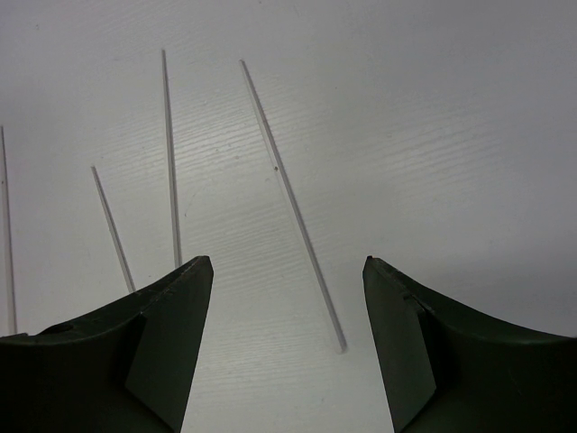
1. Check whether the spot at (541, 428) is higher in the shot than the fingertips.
No
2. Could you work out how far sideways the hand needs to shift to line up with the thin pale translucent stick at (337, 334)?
Right 39 mm
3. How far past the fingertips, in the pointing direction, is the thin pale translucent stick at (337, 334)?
25 mm
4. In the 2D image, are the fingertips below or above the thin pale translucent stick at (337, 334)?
Above
